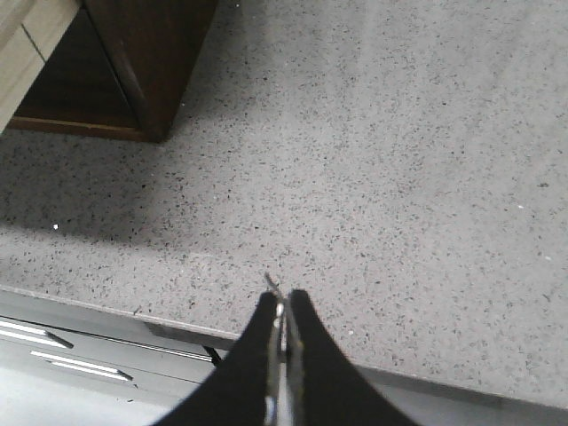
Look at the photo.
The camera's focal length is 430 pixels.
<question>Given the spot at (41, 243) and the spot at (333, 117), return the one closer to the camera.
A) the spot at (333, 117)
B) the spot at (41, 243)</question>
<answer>B)</answer>
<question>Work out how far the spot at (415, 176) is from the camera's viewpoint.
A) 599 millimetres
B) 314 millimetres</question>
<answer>B)</answer>
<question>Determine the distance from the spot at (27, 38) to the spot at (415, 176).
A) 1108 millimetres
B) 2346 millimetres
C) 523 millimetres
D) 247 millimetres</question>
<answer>D)</answer>
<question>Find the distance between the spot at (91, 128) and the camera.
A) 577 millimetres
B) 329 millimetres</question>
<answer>B)</answer>
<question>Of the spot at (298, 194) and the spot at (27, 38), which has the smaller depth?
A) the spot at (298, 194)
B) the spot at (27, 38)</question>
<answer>B)</answer>
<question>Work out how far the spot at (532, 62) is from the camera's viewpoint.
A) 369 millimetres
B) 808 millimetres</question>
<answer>A)</answer>
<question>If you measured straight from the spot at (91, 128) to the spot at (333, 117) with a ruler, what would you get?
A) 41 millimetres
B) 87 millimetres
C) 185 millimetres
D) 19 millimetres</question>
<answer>C)</answer>
